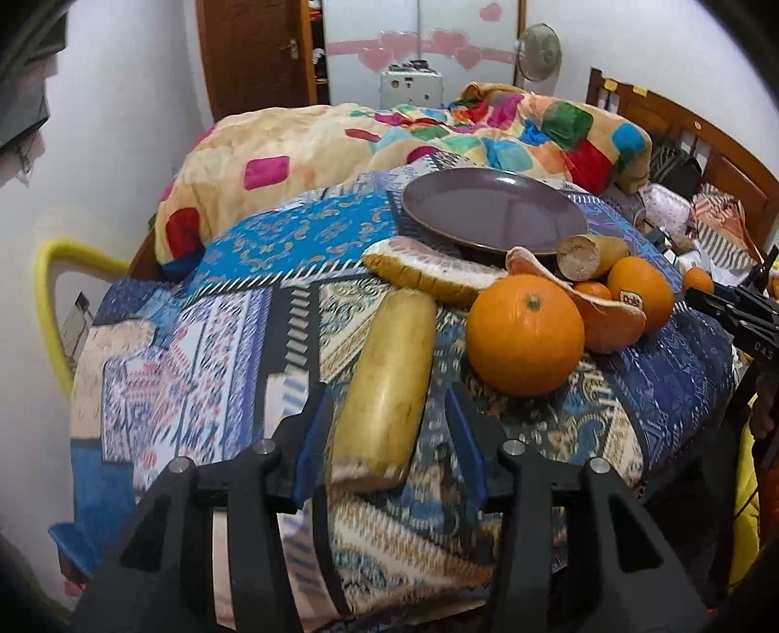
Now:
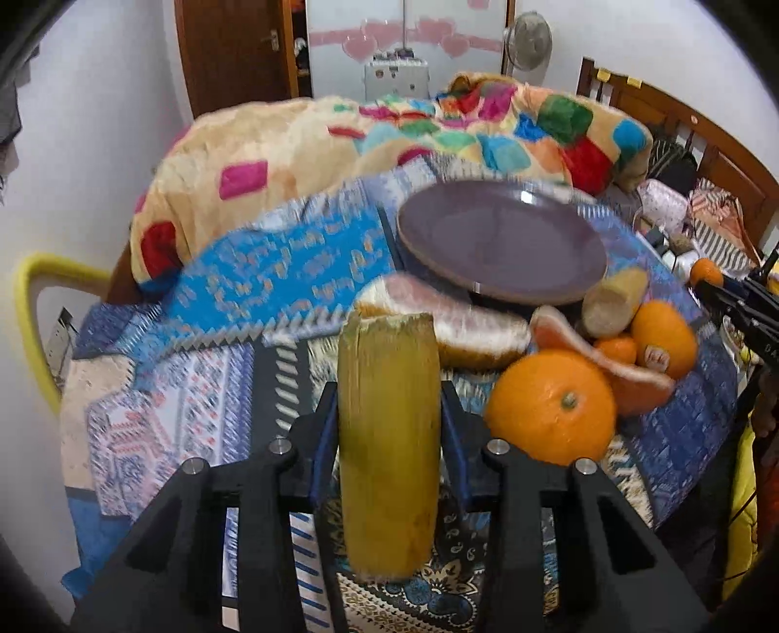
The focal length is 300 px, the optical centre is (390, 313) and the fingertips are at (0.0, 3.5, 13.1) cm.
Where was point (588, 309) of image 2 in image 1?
[563, 258]
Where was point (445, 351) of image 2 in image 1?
[434, 285]
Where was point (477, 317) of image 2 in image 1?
[464, 263]
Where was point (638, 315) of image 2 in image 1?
[613, 268]
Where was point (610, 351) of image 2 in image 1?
[584, 290]
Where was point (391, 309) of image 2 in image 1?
[390, 256]
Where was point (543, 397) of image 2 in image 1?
[511, 300]
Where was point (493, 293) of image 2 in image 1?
[480, 247]
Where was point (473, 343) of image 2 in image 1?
[459, 278]
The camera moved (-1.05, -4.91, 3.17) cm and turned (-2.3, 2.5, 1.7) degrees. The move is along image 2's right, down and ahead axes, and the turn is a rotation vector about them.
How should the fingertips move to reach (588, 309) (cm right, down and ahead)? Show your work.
In image 1: (563, 258)
Lens distortion: too large to triangulate
Estimated depth ≈ 16.0 cm
Right of the camera ≈ 12.6 cm
Down from the camera ≈ -0.3 cm
From the fingertips = (right, down, depth) − fingertips = (12.6, -0.3, 16.0) − (0.0, 3.5, 13.1) = (12.6, -3.8, 2.9) cm
Between the fingers? no
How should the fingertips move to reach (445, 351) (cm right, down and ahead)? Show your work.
In image 1: (434, 285)
Lens distortion: small
Without the rotation = (434, 285) rotated by (2.3, -2.5, -1.7) degrees = (420, 272)
Disparity in y = 272 − 351 = -79 px
Pixels from centre = 272 − 313 = -41 px
Depth = (focal length × move down − pixels from centre × move ahead) ÷ disparity = (300 × (-4.91) − (-41) × 3.17) ÷ (-79) = (-1473 − (-129.97)) ÷ (-79) = -1343.03 ÷ (-79) = 17.0 cm
Right of the camera = (x − centre x) × depth ÷ focal length = (445 − 390) × 17.0 ÷ 300 = 3.1 cm
Down from the camera = (y − centre y) × depth ÷ focal length = (351 − 313) × 17.0 ÷ 300 = 2.2 cm
From the fingertips = (right, down, depth) − fingertips = (3.1, 2.2, 17.0) − (0.0, 3.5, 13.1) = (3.1, -1.3, 3.9) cm
Between the fingers? no
